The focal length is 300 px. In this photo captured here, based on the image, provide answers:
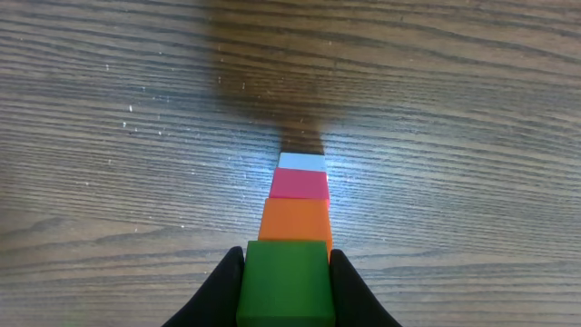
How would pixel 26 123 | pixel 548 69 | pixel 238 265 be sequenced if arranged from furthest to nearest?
1. pixel 26 123
2. pixel 548 69
3. pixel 238 265

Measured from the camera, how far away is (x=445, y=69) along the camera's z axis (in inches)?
5.90

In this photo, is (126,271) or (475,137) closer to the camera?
(475,137)

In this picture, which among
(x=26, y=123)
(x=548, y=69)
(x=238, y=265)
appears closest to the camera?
(x=238, y=265)

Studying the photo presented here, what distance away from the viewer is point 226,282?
0.231 ft

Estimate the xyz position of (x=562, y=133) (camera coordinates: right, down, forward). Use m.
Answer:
(0.149, -0.018, 0.161)

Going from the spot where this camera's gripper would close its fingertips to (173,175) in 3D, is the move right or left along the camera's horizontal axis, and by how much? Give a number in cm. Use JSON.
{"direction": "left", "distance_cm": 7.0}

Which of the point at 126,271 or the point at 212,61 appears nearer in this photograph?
the point at 212,61

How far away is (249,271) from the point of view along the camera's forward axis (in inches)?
3.14

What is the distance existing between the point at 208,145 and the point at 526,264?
222mm

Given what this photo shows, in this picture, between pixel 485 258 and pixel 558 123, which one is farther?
pixel 485 258

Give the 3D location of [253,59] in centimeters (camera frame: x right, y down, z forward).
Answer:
(-1.8, -5.5, 15.2)

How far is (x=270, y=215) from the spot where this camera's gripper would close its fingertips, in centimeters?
1.9

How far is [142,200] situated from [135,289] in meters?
0.080

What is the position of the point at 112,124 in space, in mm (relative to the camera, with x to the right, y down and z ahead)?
(-101, -24, 168)

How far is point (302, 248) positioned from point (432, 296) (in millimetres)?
174

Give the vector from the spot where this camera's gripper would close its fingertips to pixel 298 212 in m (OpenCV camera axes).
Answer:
(0.003, -0.013, 0.015)

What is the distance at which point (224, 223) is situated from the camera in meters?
0.193

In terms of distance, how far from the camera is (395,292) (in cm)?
21.3

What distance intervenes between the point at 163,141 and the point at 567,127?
0.224 meters

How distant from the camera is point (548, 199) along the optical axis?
17.8 cm

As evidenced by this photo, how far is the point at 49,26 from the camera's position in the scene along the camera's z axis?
0.149m

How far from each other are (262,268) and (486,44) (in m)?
0.150

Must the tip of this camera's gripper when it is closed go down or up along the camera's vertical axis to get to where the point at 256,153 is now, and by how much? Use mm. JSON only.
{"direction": "up", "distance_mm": 38}

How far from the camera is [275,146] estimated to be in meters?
0.170

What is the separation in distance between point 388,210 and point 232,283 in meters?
0.137

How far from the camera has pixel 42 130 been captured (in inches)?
6.73
